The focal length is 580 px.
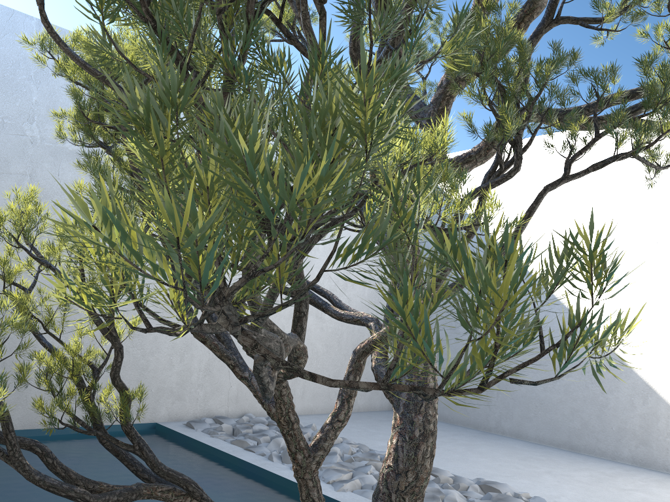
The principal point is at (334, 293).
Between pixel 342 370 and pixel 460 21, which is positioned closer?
pixel 460 21

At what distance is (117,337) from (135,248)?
136 cm

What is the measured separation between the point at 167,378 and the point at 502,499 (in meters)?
2.69

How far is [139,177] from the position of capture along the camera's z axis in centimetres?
137

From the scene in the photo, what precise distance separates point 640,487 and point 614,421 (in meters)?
0.90

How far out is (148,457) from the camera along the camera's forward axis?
1556 millimetres

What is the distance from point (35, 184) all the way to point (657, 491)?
452 cm

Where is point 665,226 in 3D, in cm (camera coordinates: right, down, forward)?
(252, -51, 442)

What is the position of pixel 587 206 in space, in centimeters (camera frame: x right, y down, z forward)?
(214, -73, 489)

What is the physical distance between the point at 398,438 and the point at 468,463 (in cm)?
230

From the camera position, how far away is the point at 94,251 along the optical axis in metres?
0.35

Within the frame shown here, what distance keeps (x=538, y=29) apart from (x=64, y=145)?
3.38 meters

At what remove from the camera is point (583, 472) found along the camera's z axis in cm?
402

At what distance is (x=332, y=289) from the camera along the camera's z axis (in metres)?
5.68

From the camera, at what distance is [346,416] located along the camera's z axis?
5.60 ft

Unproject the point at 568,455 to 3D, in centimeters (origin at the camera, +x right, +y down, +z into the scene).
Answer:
(185, 129, 458)

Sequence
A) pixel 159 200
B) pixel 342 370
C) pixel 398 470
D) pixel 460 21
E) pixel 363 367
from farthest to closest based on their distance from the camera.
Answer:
pixel 342 370, pixel 398 470, pixel 363 367, pixel 460 21, pixel 159 200

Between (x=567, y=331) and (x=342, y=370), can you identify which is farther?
(x=342, y=370)

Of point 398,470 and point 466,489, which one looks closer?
point 398,470

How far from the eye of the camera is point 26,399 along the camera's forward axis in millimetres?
3878

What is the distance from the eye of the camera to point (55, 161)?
3.97m

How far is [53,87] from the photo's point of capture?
395cm

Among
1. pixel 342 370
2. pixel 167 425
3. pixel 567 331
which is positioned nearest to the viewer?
pixel 567 331
